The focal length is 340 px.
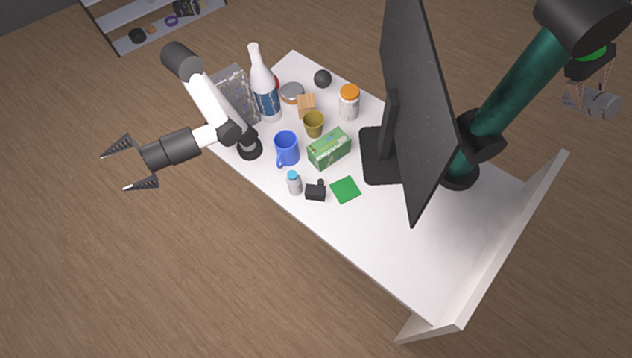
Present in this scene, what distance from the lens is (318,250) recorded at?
1673mm

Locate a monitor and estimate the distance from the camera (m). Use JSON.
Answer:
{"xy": [411, 112], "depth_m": 0.760}

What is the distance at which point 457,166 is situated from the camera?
97.3 cm

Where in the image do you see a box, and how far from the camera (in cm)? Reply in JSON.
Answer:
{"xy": [329, 148], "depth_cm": 104.4}

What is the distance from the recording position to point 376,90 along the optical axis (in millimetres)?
2115

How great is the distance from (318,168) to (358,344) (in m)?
0.864

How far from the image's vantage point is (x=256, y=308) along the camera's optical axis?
1.567m

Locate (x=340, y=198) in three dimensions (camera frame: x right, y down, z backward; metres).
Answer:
(0.076, 0.058, -1.041)

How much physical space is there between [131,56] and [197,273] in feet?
5.413

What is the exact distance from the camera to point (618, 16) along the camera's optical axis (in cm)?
54.8

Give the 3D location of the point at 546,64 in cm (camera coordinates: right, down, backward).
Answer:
(43.6, -21.6, -65.0)

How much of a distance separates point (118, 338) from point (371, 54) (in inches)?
82.79

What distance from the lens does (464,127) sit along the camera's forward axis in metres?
0.869

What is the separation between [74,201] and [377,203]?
1724 mm

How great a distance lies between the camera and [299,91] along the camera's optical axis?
1.208 metres

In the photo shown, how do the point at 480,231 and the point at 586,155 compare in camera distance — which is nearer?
the point at 480,231

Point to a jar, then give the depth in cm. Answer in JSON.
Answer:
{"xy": [349, 102], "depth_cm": 108.8}

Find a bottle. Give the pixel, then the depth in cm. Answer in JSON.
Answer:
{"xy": [264, 87], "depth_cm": 103.8}

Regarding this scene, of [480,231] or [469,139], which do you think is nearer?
[469,139]

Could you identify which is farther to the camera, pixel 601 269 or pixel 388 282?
pixel 601 269

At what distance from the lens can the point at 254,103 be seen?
3.657ft
